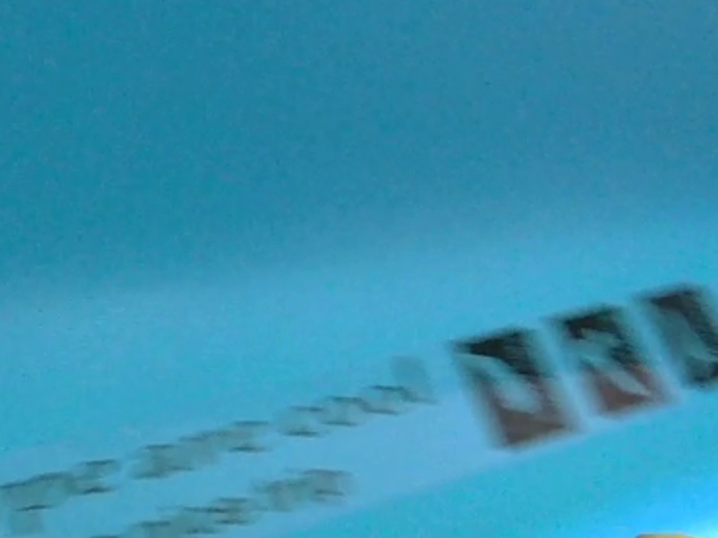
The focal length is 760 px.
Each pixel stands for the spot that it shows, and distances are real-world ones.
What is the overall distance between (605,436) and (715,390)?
0.118 feet

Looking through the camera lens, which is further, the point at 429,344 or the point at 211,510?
the point at 429,344

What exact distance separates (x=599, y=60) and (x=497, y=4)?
3.6 centimetres

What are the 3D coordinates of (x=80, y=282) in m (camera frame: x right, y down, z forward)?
(-0.060, 0.003, 0.161)

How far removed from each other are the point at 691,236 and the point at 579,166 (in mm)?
36

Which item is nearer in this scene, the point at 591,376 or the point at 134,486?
the point at 134,486

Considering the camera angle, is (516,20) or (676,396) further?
(516,20)

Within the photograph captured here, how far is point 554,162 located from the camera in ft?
0.704

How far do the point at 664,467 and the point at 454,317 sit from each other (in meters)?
0.060

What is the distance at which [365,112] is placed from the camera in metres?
0.205

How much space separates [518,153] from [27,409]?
0.142 metres

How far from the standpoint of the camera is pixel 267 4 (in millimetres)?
216

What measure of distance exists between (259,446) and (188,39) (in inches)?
4.39

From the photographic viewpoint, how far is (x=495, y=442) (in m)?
0.169

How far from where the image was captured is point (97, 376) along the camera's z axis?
0.499 feet

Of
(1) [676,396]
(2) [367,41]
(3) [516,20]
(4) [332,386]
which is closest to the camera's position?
(4) [332,386]

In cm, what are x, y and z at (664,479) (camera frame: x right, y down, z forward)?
(7.0, 4.9, 17.6)

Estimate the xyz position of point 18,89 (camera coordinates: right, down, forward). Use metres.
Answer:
(-0.083, -0.044, 0.181)

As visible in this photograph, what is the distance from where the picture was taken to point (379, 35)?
0.724ft

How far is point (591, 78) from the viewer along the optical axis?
0.237m

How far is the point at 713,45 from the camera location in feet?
0.860

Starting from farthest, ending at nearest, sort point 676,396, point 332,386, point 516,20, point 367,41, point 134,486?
point 516,20
point 367,41
point 676,396
point 332,386
point 134,486

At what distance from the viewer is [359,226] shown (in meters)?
0.186
